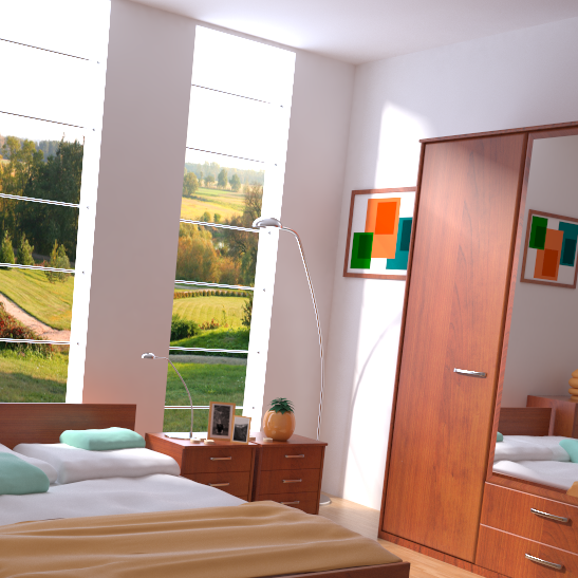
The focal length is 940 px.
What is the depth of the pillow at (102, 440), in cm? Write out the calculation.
Opposite edges: (61, 442), (142, 436)
Real size ≈ 39.1 cm
Size in the image = √((142 − 61)² + (442 − 436)²) = 81 px
Distance from the camera = focal length × real size / size in the image = 940 × 39.1 / 81 = 453.8 cm
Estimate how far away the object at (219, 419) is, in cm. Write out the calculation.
Opposite edges: (221, 402), (218, 441)
Real size ≈ 20.1 cm
Size in the image = √((221 − 218)² + (441 − 402)²) = 39 px
Distance from the camera = focal length × real size / size in the image = 940 × 20.1 / 39 = 484.5 cm
